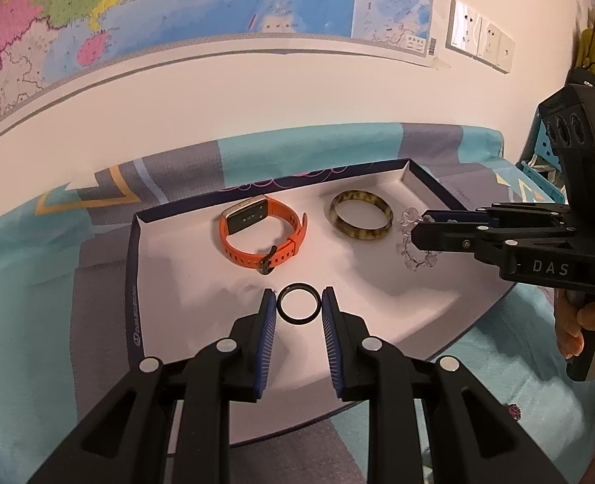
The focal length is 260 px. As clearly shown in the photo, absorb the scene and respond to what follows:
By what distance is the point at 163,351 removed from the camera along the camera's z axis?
143 mm

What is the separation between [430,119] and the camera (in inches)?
13.73

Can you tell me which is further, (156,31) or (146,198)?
(146,198)

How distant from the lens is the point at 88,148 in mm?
193

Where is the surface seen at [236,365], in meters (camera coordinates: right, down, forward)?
(-0.020, 0.040, 0.075)

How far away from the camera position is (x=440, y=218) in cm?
16.3

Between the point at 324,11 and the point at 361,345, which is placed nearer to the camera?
the point at 361,345

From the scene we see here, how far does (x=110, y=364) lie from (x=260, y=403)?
108 mm

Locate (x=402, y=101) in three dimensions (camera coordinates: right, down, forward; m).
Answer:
(0.152, -0.200, 0.309)

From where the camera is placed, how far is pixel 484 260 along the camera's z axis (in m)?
0.116

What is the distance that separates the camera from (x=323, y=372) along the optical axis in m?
0.146

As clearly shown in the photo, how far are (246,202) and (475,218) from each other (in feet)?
0.585

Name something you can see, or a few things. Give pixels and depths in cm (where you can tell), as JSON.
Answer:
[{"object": "thin black ring", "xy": [298, 306]}, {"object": "shallow white tray", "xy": [379, 325], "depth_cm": 16.9}, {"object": "orange smartwatch", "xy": [262, 237], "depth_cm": 21.7}]

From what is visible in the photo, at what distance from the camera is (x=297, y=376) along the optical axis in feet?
0.469

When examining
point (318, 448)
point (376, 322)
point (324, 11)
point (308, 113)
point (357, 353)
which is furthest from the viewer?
point (308, 113)

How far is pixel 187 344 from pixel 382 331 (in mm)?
132

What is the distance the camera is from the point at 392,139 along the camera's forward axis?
32.5 cm

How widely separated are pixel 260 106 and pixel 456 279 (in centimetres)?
26.2
